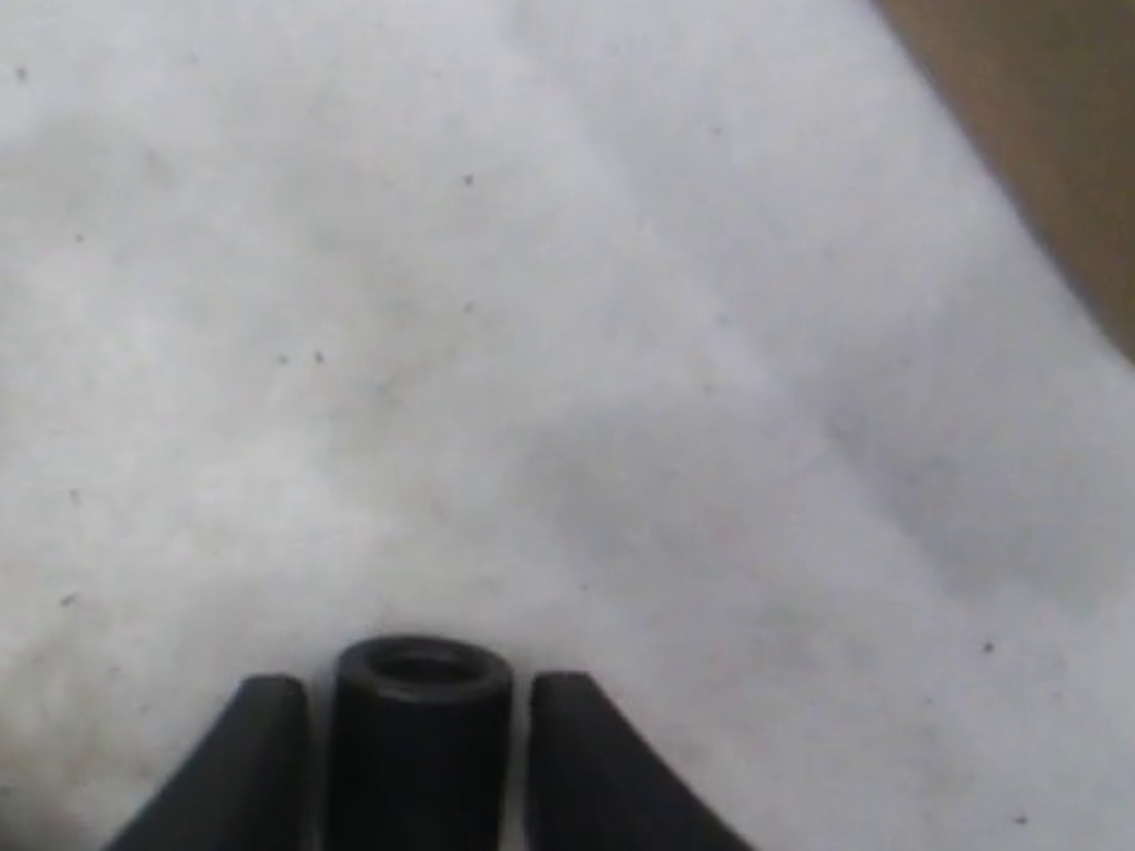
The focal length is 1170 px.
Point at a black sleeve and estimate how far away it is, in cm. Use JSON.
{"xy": [422, 847], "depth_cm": 10.6}
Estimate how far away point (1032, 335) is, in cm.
12.5
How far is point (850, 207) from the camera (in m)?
0.12
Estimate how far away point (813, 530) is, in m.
0.13
